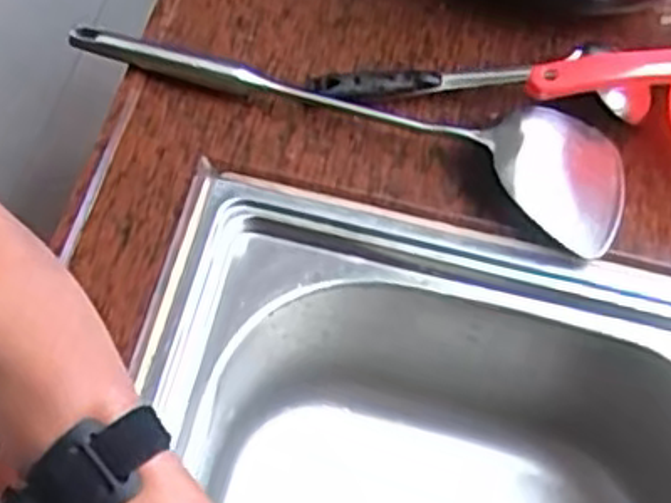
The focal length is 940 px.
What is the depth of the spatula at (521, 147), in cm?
64.1
